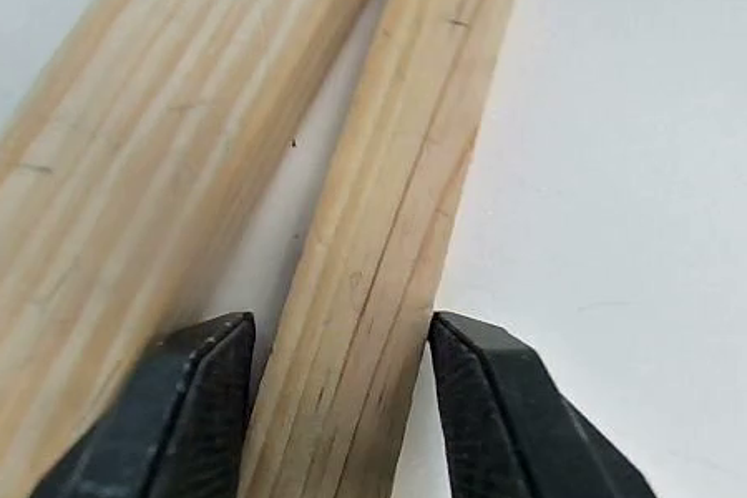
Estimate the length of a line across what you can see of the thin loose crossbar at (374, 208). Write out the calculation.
Real span: about 2.7 cm
Endpoints: (320, 195), (452, 228)
Span in pixels = sqrt((452 - 320)^2 + (228 - 195)^2) = 136 px
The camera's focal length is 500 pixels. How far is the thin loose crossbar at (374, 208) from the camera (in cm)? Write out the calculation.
Distance = focal length * real span / span in pixels = 500 * 2.7 / 136 = 9.9 cm
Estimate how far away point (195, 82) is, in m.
0.097
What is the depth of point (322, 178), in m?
0.113
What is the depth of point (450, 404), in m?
0.081
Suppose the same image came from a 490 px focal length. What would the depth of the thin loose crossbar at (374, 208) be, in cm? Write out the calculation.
Distance = focal length * real span / span in pixels = 490 * 2.7 / 136 = 9.7 cm
